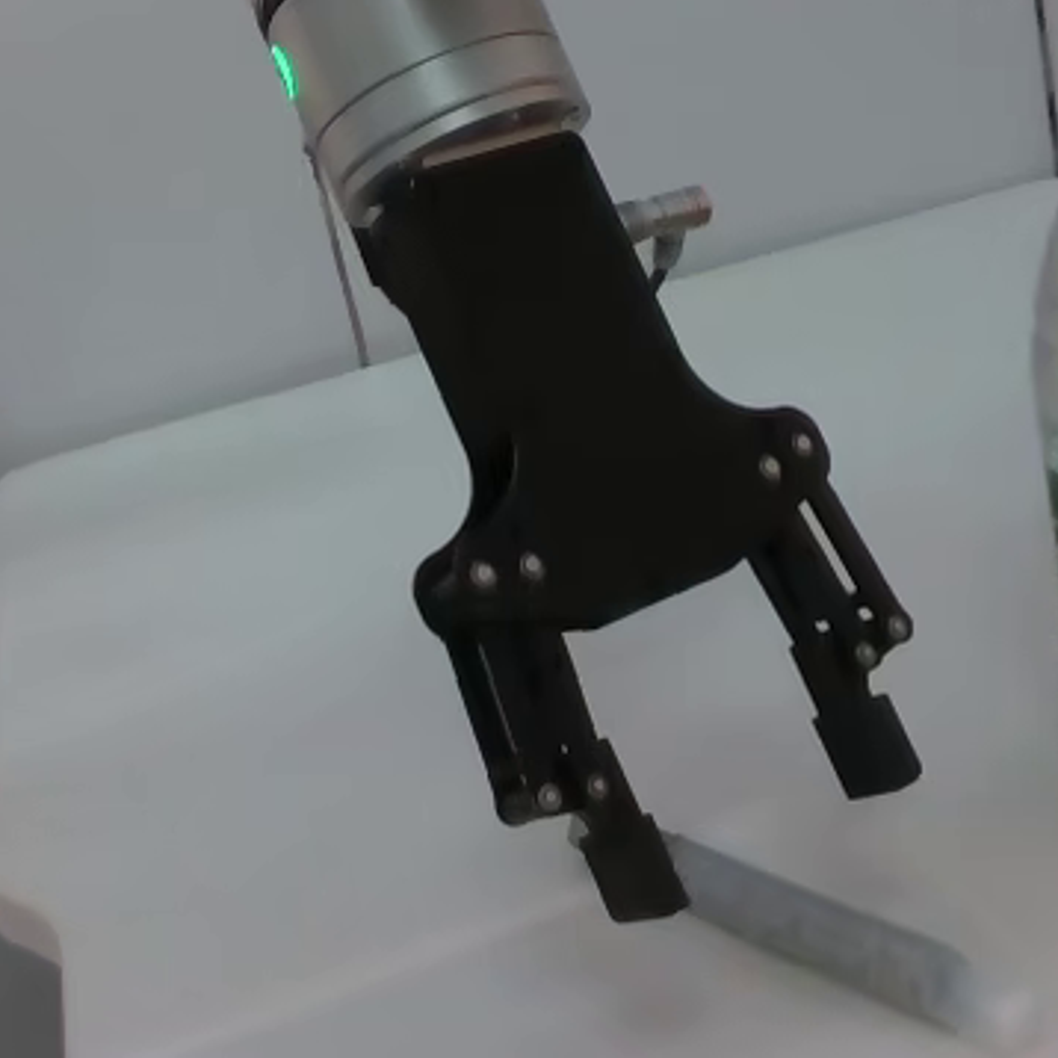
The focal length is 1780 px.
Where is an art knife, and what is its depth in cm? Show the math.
Position in the image: (828, 929)
Endpoints: (827, 978), (859, 908)
Size in the image = √((859 - 827)² + (978 - 908)²) = 77 px
Actual size ≈ 1.6 cm
Distance from the camera = focal length · actual size / size in the image = 1780 · 1.6 / 77 = 37.0 cm
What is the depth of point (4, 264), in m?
0.87
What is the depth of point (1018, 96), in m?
0.99
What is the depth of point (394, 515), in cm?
71.2
